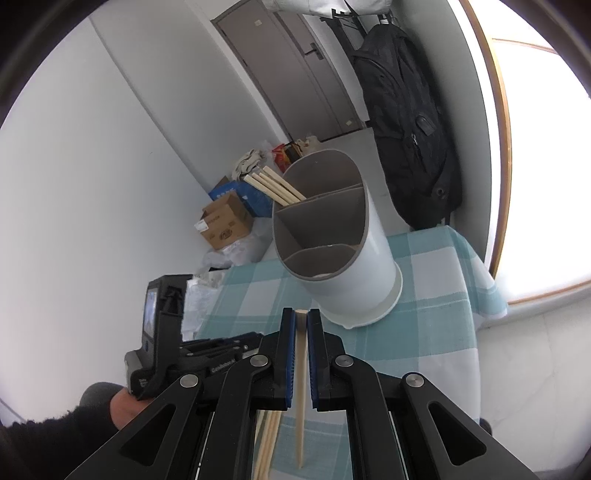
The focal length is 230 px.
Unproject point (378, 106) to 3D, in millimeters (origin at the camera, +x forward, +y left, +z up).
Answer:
(311, -132, 258)

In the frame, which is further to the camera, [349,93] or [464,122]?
[349,93]

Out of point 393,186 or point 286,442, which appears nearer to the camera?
point 286,442

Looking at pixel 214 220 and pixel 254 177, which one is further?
pixel 214 220

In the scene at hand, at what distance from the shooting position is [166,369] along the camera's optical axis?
0.508 feet

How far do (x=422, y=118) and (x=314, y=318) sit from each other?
37.9 centimetres

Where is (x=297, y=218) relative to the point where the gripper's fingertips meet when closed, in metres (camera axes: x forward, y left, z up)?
(0.117, 0.006, 0.078)

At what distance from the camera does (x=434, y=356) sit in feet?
0.61

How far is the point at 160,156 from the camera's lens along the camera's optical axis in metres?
1.05

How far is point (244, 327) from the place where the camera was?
1.150 feet

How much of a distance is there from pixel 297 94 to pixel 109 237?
2175 millimetres

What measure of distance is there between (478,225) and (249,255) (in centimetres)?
103.7

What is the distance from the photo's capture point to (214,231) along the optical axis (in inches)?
47.57

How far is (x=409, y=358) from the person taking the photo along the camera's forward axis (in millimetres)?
201

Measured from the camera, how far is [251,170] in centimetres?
143.1

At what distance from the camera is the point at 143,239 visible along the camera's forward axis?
3.128 feet

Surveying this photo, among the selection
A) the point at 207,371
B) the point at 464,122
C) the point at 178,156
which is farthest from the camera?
the point at 178,156

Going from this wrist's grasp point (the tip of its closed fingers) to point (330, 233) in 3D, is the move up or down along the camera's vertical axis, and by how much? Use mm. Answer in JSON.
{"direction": "up", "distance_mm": 62}

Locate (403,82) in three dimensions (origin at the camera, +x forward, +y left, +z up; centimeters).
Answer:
(25.8, -16.4, 28.2)

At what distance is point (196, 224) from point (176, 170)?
1.256 feet

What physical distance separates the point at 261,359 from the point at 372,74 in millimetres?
416

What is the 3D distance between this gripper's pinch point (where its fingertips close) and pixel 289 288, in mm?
238

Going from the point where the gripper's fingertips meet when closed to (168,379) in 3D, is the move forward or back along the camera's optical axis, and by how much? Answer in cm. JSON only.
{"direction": "forward", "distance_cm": 2.4}

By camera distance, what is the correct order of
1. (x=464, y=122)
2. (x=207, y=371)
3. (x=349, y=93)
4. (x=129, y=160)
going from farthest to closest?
(x=349, y=93) > (x=129, y=160) > (x=464, y=122) > (x=207, y=371)

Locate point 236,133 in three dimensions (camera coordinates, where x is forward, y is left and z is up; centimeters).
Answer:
(170.9, 56.9, 107.1)

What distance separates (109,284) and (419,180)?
121.1 centimetres

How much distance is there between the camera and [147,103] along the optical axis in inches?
37.08
